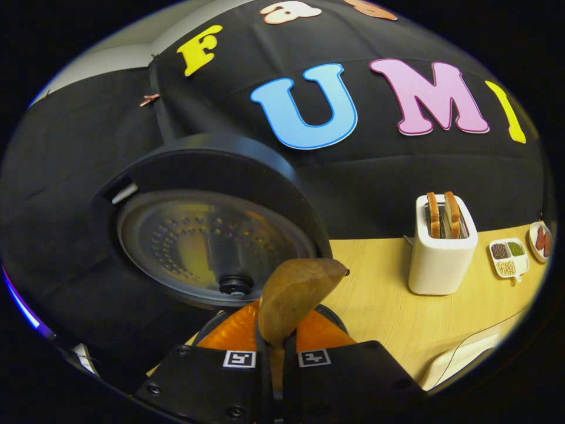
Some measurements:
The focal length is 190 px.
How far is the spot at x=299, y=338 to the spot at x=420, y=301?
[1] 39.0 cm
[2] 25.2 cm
[1]
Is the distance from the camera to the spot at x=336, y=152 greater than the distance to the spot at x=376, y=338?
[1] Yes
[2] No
[1]
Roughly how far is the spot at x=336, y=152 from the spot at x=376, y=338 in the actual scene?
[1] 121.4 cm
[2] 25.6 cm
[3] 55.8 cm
[3]
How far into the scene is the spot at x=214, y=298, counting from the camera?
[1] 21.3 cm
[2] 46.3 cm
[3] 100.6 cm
[1]
